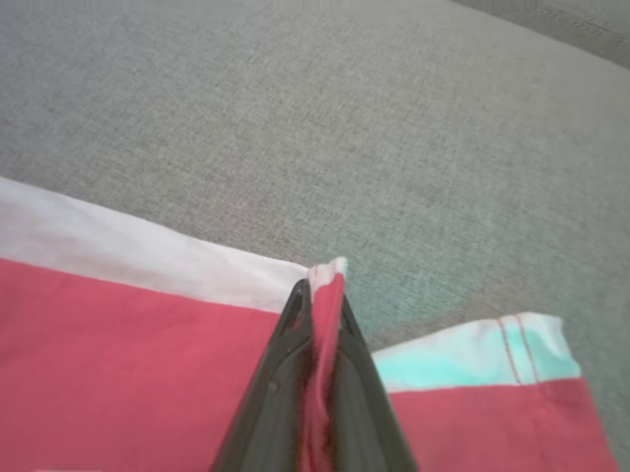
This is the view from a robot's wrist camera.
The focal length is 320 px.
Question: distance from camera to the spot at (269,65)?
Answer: about 16.1 centimetres

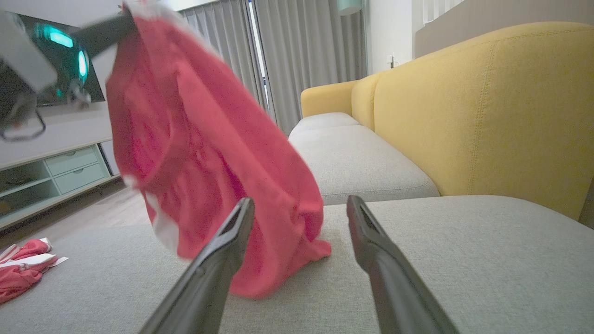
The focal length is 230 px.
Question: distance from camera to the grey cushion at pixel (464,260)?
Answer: about 27.1 centimetres

